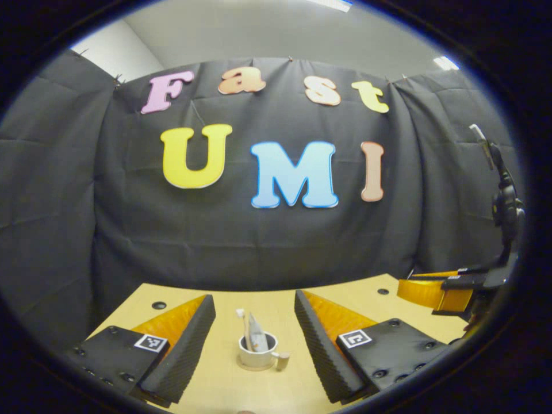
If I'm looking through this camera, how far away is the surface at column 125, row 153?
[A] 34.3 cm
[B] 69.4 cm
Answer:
B
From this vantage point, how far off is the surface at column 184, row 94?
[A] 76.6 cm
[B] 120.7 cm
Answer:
A
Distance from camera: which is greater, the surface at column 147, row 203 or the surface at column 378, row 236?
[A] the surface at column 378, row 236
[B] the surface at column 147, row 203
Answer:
A
